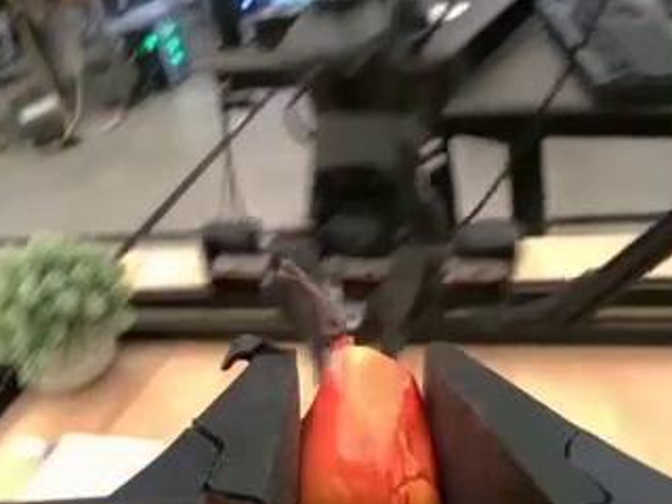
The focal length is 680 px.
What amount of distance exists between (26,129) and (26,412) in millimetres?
4534

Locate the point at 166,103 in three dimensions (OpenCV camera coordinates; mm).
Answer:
(-1230, -1075, 4870)

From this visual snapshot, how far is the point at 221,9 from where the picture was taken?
1.14m

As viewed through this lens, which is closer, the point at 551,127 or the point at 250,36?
the point at 551,127

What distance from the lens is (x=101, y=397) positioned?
2.065ft

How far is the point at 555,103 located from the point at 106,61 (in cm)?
480.7

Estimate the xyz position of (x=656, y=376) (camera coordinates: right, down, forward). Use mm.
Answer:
(245, 96, 534)

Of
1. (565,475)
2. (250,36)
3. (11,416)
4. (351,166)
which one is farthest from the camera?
(250,36)

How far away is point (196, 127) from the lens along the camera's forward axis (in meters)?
4.30

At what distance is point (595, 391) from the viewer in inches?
20.92

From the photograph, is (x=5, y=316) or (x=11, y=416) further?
(x=11, y=416)

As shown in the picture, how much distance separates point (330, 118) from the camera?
394 mm

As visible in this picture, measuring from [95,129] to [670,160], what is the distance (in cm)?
362.9

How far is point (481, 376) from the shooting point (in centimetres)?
9.2

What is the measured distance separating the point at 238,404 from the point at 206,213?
3147mm

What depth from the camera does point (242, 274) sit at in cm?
40.4

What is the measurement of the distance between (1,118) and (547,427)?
5442mm

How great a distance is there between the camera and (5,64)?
16.507 feet

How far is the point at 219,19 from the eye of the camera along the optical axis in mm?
1151

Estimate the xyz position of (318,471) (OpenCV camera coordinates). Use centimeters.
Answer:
(-0.3, 3.0, 9.2)

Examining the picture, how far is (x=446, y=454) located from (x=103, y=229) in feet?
10.80

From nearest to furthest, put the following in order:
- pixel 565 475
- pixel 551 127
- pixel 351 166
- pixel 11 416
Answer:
pixel 565 475
pixel 351 166
pixel 11 416
pixel 551 127

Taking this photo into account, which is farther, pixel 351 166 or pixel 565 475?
pixel 351 166
